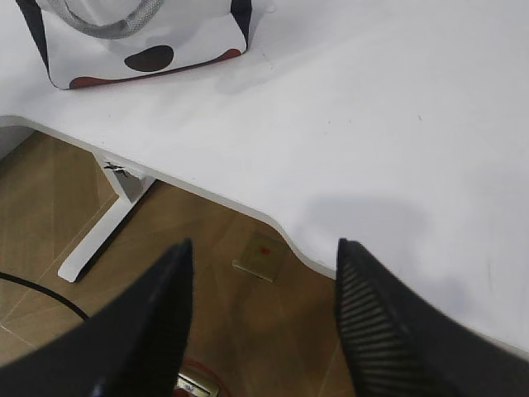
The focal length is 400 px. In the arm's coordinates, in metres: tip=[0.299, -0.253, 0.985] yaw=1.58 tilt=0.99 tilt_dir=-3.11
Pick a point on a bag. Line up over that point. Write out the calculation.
Bag: pixel (178, 26)
Going straight down, the gripper lands at: (269, 373)
Gap right in the image ≈ -0.091 m
Gap up in the image ≈ 0.347 m
Image right, in the arm's axes = (cos(yaw), sin(yaw)) = (cos(1.58), sin(1.58)) = (-0.009, 1.000)
Image up, in the arm's axes = (-sin(yaw), cos(yaw)) = (-1.000, -0.009)
Move = gap right × image right + gap up × image up = -0.091 × (-0.009, 1.000) + 0.347 × (-1.000, -0.009) = (-0.346, -0.094) m
Goal = tip + move = (0.299, -0.253) + (-0.346, -0.094) = (-0.047, -0.347) m
Length of the move = √((-0.346)² + (-0.094)²) = 0.359 m
Lined up already (within 0.02 m)? 0.359 ≥ 0.02, so no
